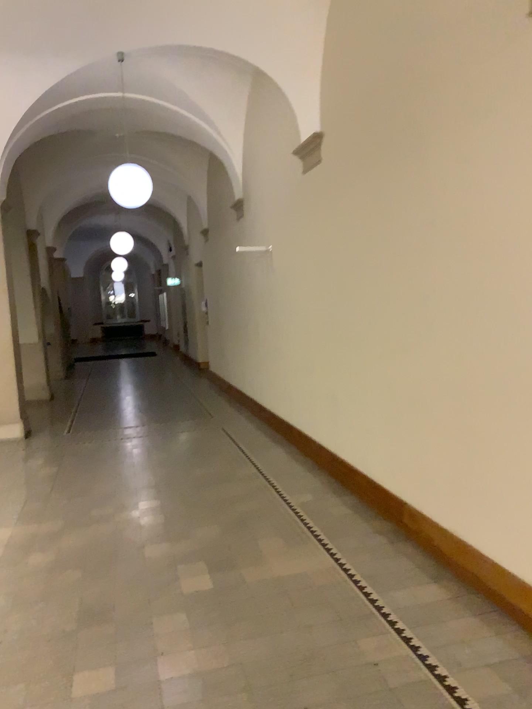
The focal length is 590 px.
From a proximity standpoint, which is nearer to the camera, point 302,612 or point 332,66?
point 302,612

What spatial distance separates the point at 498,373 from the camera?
3188 mm

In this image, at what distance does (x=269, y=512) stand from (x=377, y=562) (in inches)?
46.9

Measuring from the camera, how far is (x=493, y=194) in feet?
10.2

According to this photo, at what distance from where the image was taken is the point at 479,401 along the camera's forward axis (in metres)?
3.37

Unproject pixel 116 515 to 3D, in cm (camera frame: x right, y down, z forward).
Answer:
(-124, 140, 490)

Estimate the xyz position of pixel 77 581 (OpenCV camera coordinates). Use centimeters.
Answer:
(-121, 152, 380)

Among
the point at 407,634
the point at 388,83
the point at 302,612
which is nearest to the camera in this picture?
the point at 407,634

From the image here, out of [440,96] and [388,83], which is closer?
[440,96]

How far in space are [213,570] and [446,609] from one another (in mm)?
1479

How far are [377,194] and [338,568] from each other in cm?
267

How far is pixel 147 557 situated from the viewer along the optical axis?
4105mm

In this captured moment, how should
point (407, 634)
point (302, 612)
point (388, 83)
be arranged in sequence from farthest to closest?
point (388, 83)
point (302, 612)
point (407, 634)

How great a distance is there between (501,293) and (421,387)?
1062 mm

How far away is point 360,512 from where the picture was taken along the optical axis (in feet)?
15.9

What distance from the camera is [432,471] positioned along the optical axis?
3.93 metres

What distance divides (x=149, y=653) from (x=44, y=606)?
2.98 feet

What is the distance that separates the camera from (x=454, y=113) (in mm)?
3385

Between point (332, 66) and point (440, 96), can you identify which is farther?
point (332, 66)

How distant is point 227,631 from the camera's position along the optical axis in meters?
3.14

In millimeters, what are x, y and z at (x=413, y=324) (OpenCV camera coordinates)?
(1020, -156, 4047)

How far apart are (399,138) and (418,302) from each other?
1.14 metres

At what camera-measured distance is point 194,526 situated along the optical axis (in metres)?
4.60
